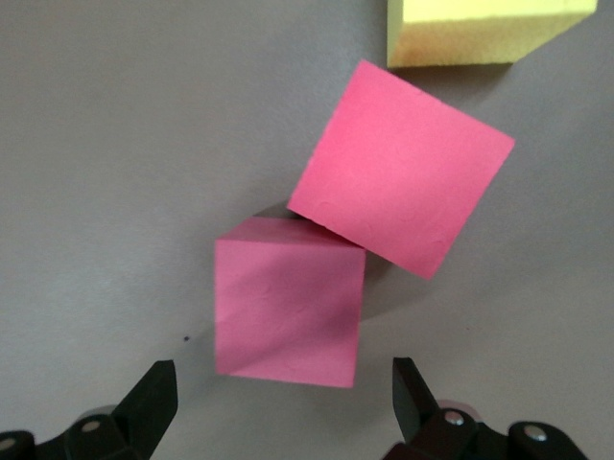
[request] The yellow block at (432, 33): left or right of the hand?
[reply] right
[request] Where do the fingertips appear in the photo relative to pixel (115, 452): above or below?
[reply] above
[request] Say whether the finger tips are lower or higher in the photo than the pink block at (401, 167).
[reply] lower
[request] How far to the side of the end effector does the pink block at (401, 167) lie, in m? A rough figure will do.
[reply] right 0.04 m
